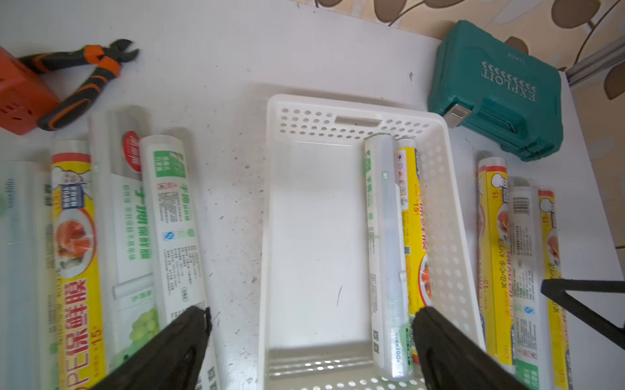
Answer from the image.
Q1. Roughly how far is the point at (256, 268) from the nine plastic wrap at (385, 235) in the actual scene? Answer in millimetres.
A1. 179

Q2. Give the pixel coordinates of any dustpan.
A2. No dustpan in this image

